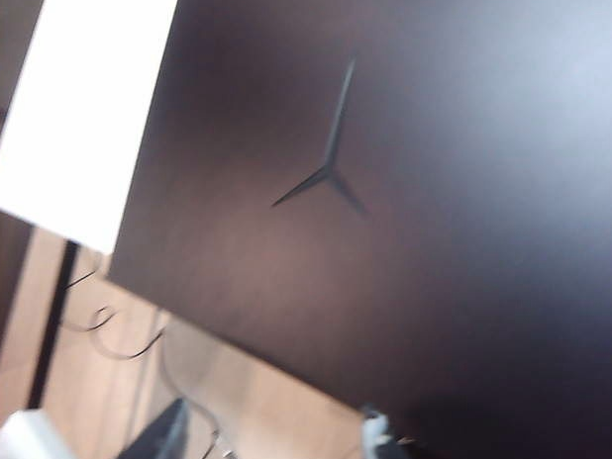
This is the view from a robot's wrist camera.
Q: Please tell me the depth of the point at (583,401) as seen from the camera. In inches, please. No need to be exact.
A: 5 in
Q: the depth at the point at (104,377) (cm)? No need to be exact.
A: 147 cm
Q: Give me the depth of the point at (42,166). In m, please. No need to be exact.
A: 0.51 m
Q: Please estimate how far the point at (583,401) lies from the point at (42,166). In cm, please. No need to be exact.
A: 55 cm
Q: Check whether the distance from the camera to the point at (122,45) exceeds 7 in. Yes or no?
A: yes
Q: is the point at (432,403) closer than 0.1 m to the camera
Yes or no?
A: no
